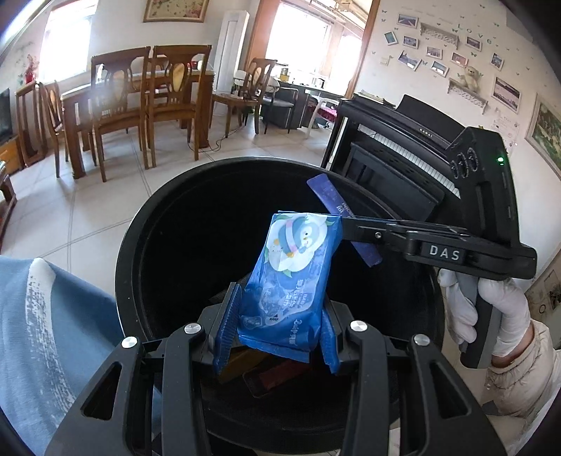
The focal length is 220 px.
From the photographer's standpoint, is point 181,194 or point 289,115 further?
point 289,115

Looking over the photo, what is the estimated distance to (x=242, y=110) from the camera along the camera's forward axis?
261.3cm

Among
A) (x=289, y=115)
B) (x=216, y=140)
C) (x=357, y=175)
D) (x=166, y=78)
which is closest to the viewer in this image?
(x=166, y=78)

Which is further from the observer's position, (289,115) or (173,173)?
(289,115)

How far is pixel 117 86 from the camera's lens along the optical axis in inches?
36.40

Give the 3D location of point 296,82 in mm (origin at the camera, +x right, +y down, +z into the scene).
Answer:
(332, -2399, 2766)

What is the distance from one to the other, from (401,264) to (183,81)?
5.820 feet

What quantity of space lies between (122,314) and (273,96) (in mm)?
2839

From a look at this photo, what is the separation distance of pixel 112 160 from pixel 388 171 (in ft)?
7.706

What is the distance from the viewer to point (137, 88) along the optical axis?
3.592 ft

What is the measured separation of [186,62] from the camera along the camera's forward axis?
3.586ft

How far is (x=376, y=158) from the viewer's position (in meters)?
1.349

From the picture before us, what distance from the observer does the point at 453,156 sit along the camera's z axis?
0.165m

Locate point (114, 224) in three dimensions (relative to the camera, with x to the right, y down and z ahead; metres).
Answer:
(-0.971, -0.069, 1.046)

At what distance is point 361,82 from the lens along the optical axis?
163.7cm

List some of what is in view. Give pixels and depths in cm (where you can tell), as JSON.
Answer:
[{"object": "black piano", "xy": [403, 147], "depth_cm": 118.0}, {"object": "round black trash bin", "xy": [133, 246], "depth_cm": 12.2}, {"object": "sachet", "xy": [330, 196], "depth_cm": 22.1}, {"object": "blue cloth", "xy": [42, 333]}]

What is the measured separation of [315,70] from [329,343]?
4794 mm

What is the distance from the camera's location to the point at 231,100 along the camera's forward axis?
79.85 inches
